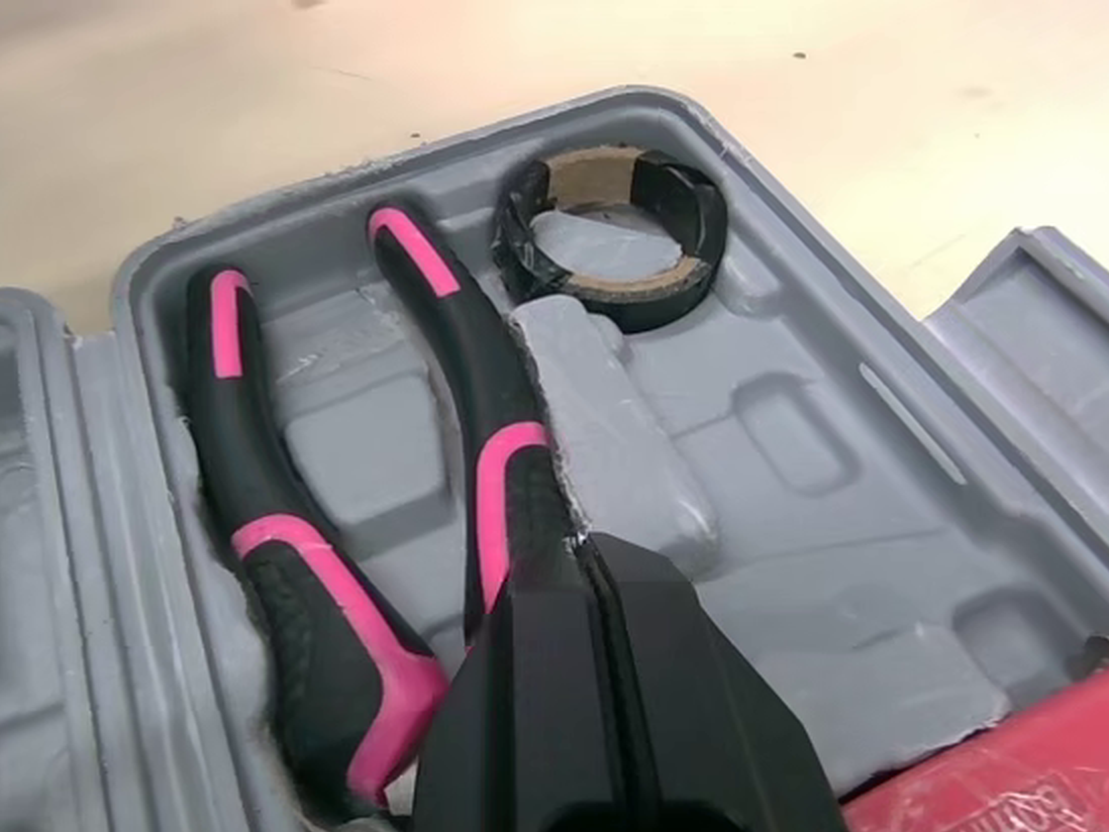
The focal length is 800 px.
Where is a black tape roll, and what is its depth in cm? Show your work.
Pixel: (673, 192)
Opposite edges: (499, 198), (718, 264)
Apparent span = √((718 − 499)² + (264 − 198)²) = 229 px
Physical span ≈ 4.4 cm
Depth = focal length × physical span ÷ apparent span = 800 × 4.4 ÷ 229 = 15.4 cm
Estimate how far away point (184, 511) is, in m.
0.12
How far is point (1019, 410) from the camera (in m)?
0.12
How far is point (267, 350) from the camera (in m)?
0.15
